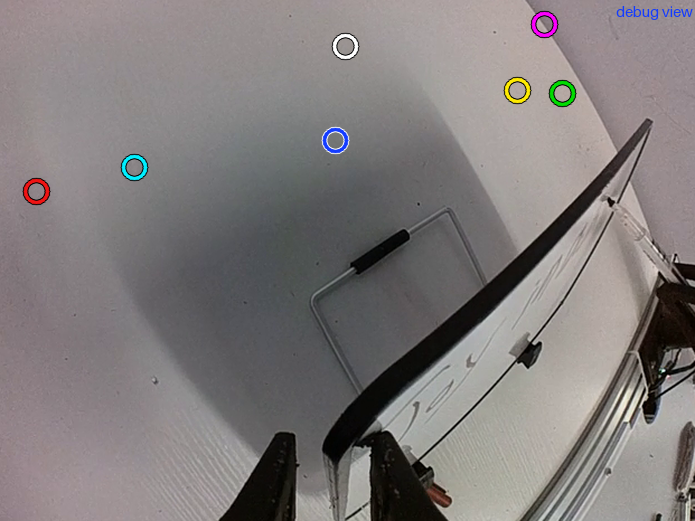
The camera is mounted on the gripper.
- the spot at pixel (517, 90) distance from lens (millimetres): 439
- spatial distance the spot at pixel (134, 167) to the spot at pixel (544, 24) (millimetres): 724
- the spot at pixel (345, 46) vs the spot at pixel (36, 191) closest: spot at pixel (36, 191)
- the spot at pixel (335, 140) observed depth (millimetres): 297
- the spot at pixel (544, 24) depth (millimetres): 557
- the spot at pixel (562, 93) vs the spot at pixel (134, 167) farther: spot at pixel (562, 93)
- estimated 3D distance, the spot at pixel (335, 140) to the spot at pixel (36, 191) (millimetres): 229
